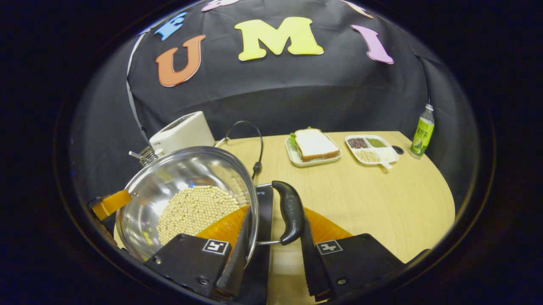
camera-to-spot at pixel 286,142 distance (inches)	17.4
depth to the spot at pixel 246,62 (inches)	17.0
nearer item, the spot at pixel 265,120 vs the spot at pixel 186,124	spot at pixel 186,124
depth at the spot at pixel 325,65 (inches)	16.6
